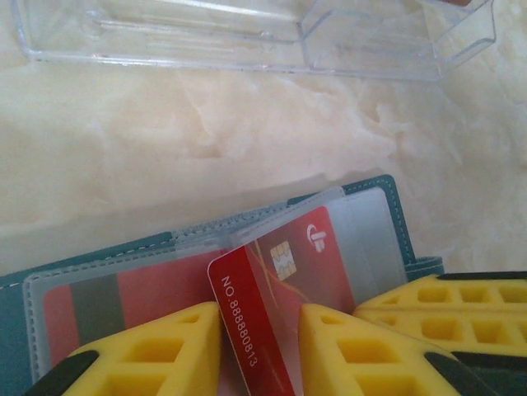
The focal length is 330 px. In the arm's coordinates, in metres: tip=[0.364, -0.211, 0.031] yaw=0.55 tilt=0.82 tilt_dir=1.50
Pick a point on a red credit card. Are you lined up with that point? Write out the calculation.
Red credit card: pixel (291, 267)
Spot straight below the gripper: (258, 318)
Error right in the picture ≈ 0.014 m
Error up in the picture ≈ 0.015 m
Picture right, in the arm's axes = (cos(yaw), sin(yaw)) = (cos(0.55), sin(0.55)) = (0.853, 0.523)
Picture up, in the arm's axes = (-sin(yaw), cos(yaw)) = (-0.523, 0.853)
Move = error right × picture right + error up × picture up = 0.014 × (0.853, 0.523) + 0.015 × (-0.523, 0.853) = (0.004, 0.020) m
Goal = tip + move = (0.364, -0.211) + (0.004, 0.020) = (0.368, -0.191) m
Distance to move = √(0.004² + 0.020²) = 0.02040 m
Lined up (within 0.02 m)? 0.02040 ≥ 0.02, so no
